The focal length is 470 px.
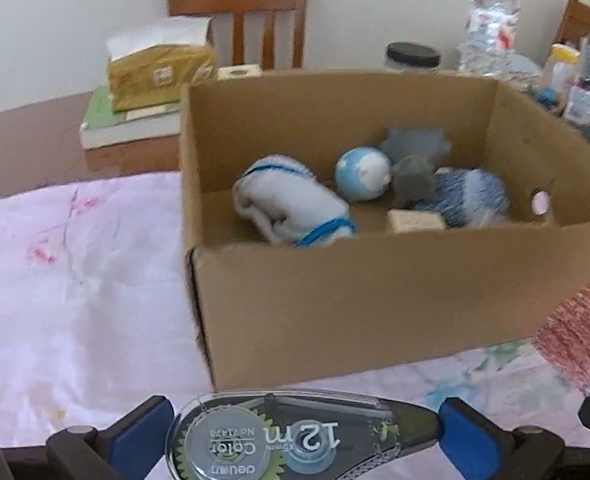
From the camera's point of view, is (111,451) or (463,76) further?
(463,76)

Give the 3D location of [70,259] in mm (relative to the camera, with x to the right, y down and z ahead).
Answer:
(-175, 12, 339)

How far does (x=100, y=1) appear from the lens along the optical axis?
1.108 meters

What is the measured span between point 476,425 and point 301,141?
1.058 ft

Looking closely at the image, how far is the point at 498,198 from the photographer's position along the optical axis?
0.357 m

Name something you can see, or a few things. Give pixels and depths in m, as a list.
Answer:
- correction tape (293, 451): 0.126 m
- pink floral cloth (26, 308): 0.296 m

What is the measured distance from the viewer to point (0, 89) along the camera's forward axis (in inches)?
46.00

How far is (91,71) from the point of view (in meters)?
1.221

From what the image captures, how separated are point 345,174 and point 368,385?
0.186 meters

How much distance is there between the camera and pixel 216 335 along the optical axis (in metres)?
0.222

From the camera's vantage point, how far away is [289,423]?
131 mm

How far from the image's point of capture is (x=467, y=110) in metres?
0.412

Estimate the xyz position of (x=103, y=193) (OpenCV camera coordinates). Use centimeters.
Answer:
(-17.4, -4.5, 40.7)

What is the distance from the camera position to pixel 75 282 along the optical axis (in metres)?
0.319

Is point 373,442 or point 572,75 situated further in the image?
point 572,75

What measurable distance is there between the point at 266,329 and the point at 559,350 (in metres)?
0.145

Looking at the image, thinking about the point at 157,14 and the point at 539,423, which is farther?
the point at 157,14

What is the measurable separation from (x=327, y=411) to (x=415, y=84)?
0.329 metres
